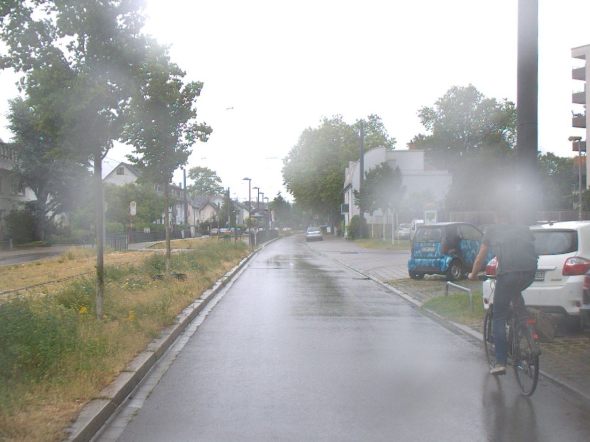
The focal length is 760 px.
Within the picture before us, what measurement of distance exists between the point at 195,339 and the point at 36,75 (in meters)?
3.78

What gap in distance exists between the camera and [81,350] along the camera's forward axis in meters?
7.63

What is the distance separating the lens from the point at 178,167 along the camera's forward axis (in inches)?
706

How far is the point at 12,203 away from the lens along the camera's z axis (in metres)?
67.8

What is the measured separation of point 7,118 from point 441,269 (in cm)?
5127

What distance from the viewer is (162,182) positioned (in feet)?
58.5

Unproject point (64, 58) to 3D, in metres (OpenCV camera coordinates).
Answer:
(-3.32, -2.24, 10.91)

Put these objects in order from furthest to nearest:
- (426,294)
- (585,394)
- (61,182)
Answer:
(61,182)
(426,294)
(585,394)

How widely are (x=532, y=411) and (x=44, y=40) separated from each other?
7657 millimetres

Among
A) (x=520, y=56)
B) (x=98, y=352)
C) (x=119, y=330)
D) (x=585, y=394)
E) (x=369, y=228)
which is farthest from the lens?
(x=369, y=228)

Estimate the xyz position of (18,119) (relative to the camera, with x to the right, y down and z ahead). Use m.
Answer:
(-23.03, -8.06, 62.77)

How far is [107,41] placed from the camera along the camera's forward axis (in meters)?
10.4

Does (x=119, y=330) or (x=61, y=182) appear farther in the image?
(x=61, y=182)

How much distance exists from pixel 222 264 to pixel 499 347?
1807 cm

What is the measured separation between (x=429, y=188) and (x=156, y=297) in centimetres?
6384

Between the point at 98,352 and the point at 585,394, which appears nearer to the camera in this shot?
the point at 585,394

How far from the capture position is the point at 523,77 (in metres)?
15.0

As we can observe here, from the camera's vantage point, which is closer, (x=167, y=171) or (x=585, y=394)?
(x=585, y=394)

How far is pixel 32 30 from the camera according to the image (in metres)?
10.2

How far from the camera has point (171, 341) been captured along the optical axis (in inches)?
376

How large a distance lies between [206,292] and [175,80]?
15.7 feet

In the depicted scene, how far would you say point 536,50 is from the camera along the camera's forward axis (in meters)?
15.1

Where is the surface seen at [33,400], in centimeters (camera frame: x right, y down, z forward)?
(-200, 131, 574)
